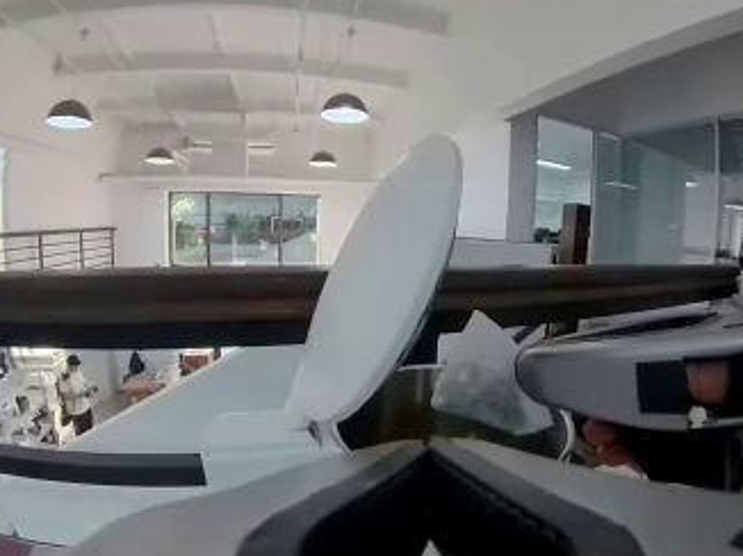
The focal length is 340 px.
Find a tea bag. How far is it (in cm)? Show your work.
Position in the image: (477, 363)
Edges: (485, 424), (514, 335)
Size in the image = sqrt((514 - 485)**2 + (424 - 335)**2) = 94 px
Actual size ~ 4.7 cm
Distance from the camera = focal length * actual size / size in the image = 340 * 4.7 / 94 = 17.0 cm
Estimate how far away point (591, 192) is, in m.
3.655
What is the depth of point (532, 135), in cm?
327.6
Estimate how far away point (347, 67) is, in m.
4.563
